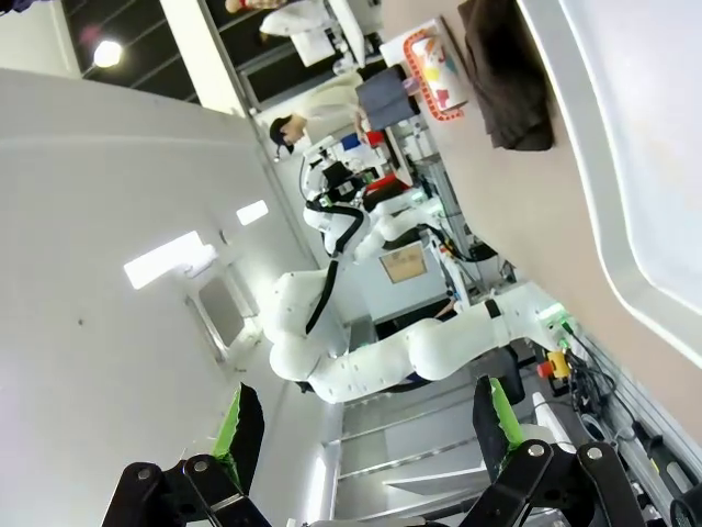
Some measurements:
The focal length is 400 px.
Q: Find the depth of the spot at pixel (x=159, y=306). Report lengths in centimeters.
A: 243.5cm
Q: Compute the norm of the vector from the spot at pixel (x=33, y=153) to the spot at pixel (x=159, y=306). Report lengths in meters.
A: 1.297m
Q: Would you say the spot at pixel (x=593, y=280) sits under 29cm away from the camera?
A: No
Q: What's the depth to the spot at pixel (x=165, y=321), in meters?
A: 2.436m
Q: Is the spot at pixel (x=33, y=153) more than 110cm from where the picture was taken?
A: Yes
